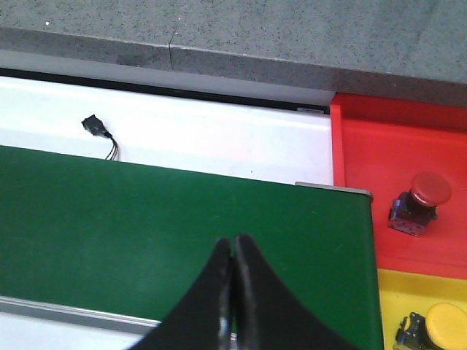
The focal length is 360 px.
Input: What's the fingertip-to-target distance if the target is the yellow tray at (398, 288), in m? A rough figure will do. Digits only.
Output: 0.31
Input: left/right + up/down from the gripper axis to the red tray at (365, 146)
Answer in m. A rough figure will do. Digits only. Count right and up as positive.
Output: (0.18, -0.07)
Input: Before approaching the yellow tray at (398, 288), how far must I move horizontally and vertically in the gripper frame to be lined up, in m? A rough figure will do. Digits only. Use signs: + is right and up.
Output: (0.17, -0.17)
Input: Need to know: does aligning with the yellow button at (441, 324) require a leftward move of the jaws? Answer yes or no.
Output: no
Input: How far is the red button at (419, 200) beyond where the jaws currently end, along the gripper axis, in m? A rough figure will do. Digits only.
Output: 0.22
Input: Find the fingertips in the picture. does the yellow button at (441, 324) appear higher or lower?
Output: lower
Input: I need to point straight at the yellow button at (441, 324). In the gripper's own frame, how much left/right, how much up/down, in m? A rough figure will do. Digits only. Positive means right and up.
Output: (0.16, -0.14)
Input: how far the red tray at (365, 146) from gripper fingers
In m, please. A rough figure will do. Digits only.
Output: 0.41
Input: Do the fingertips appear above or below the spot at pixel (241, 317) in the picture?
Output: above
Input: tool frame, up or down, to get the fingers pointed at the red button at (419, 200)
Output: down
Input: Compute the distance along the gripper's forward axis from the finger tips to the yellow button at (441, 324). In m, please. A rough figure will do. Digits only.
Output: 0.12
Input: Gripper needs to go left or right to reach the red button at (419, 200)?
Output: right
